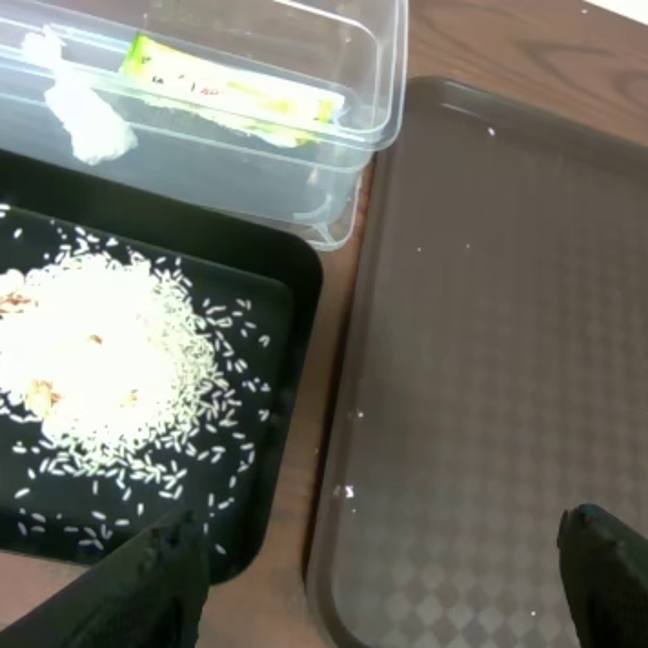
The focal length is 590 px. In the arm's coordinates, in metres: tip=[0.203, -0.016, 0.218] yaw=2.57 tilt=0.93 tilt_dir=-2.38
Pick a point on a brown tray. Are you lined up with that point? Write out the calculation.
Brown tray: at (546, 392)
Spot straight below the gripper: (238, 584)
Error right in the picture ~ 0.186 m
Error up in the picture ~ 0.119 m
Picture right, in the arm's axes = (cos(yaw), sin(yaw)) = (cos(2.57), sin(2.57)) = (-0.841, 0.541)
Picture up, in the arm's axes = (-sin(yaw), cos(yaw)) = (-0.541, -0.841)
Move = error right * picture right + error up * picture up = 0.186 * (-0.841, 0.541) + 0.119 * (-0.541, -0.841) = (-0.221, 0.001) m
Goal = tip + move = (0.203, -0.016) + (-0.221, 0.001) = (-0.018, -0.015) m
Length of the move = sqrt((-0.221)**2 + 0.001**2) = 0.221 m
Lined up (within 0.02 m)? 0.221 >= 0.02, so no
